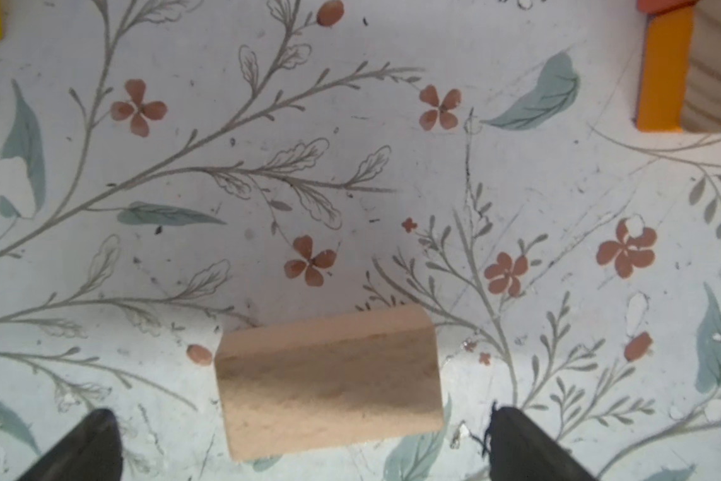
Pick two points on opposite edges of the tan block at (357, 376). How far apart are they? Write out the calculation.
True span ≈ 5.6 cm
Edges: (220, 399), (439, 364)
Apparent span = √((439 - 220)² + (399 - 364)²) = 222 px
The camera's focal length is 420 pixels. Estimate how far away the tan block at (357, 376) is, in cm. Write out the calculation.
Distance from the camera = focal length · true span / apparent span = 420 · 5.6 / 222 = 10.6 cm
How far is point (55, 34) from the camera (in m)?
0.115
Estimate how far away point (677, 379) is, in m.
0.130
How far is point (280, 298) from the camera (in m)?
0.125
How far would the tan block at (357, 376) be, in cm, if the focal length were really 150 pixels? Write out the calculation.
Distance from the camera = focal length · true span / apparent span = 150 · 5.6 / 222 = 3.8 cm
